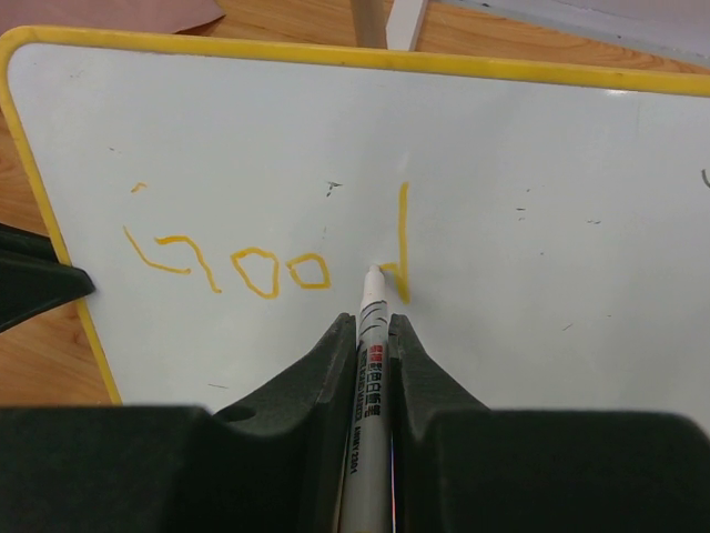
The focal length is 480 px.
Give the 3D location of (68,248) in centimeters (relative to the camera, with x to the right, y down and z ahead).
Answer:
(-13.4, -0.9, 23.4)

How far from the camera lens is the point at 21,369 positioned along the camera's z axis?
15.84 inches

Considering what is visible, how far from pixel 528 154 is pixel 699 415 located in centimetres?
14.4

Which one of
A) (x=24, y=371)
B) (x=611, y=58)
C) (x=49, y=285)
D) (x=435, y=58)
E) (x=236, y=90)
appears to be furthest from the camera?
(x=611, y=58)

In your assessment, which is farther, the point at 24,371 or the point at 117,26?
the point at 117,26

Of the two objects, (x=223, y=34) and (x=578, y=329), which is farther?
(x=223, y=34)

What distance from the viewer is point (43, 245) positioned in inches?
9.49

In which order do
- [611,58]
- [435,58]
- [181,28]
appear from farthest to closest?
[181,28] > [611,58] > [435,58]

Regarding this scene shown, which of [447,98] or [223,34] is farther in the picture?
[223,34]

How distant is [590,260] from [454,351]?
0.07m

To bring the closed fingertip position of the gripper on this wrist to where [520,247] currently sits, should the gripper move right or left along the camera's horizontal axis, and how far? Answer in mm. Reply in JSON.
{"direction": "right", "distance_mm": 58}

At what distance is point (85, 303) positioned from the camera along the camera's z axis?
25.1cm

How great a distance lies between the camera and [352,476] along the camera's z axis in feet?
0.30

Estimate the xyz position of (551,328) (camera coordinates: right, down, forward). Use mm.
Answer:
(83, 26, 194)

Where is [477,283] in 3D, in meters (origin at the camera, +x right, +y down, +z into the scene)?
(0.051, 0.007, 0.192)

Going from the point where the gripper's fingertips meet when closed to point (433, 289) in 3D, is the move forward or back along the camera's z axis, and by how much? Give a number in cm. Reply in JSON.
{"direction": "forward", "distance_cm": 4.9}

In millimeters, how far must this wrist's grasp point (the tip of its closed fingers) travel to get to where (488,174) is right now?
69

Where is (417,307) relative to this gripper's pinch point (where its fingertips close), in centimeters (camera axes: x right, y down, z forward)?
(2.1, -0.1, 5.6)

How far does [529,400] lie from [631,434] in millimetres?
204

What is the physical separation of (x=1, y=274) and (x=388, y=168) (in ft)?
0.59

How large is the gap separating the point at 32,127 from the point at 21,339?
0.909ft

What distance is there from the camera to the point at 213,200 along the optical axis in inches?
7.96

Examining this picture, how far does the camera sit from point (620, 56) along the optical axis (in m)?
0.44

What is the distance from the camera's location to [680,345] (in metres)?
0.18

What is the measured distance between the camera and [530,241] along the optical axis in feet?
0.58

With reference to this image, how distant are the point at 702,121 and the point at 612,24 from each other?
395 millimetres

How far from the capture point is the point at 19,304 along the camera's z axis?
23.5 cm
